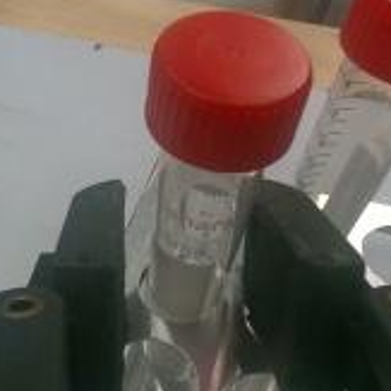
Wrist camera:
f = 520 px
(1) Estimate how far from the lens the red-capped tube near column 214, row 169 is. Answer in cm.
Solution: 6.2
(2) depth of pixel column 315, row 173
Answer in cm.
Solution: 9.5
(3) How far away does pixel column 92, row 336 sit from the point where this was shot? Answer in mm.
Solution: 73
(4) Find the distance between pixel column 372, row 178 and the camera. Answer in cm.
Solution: 9.2
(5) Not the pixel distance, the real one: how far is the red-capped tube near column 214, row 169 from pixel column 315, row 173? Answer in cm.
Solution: 3.9
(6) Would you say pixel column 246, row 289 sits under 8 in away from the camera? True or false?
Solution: True.
